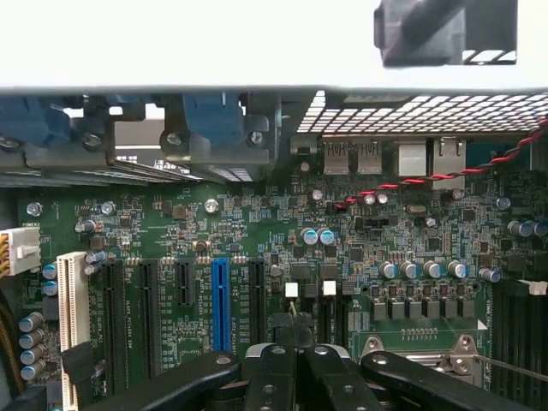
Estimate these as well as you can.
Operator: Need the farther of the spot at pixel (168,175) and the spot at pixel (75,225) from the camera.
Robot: The more distant is the spot at pixel (75,225).
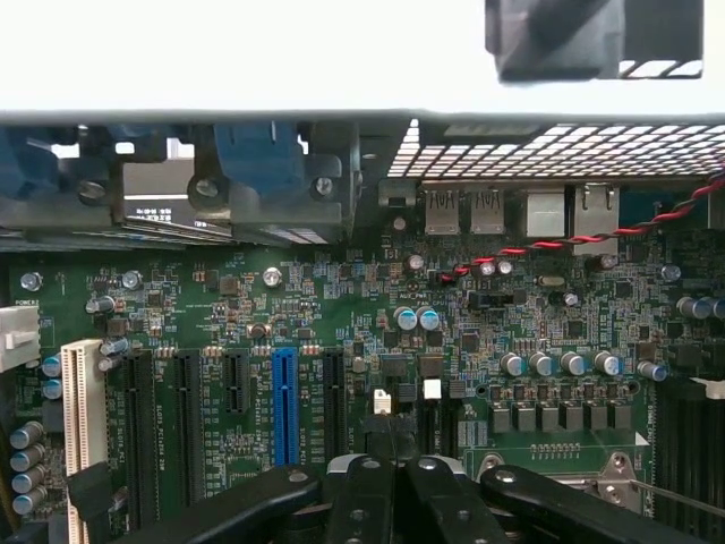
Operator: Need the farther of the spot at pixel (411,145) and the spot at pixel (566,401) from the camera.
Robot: The more distant is the spot at pixel (566,401).
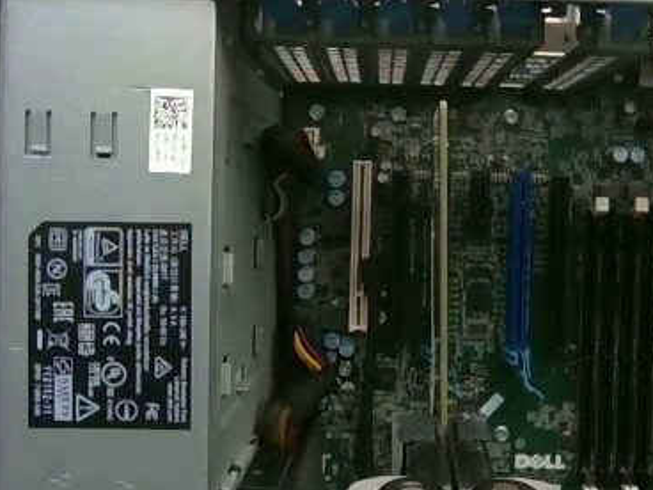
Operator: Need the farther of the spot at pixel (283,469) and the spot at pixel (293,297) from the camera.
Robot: The more distant is the spot at pixel (293,297).
